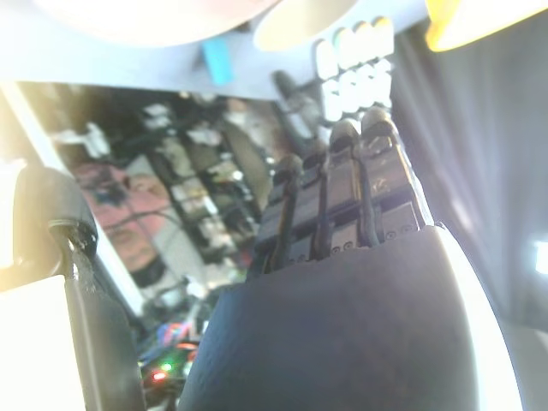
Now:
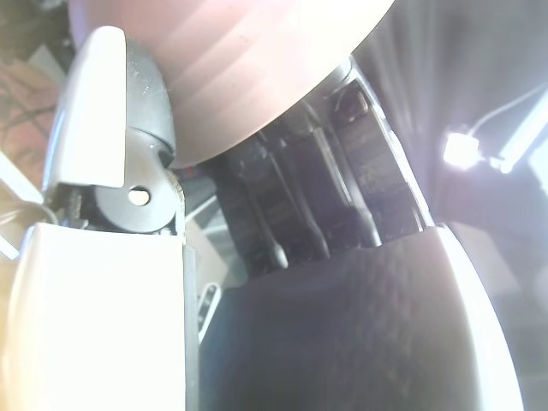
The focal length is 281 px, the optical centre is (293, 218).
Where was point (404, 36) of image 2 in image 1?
[466, 145]
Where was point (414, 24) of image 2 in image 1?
[476, 135]
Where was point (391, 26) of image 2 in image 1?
[452, 137]
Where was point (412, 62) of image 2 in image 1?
[476, 167]
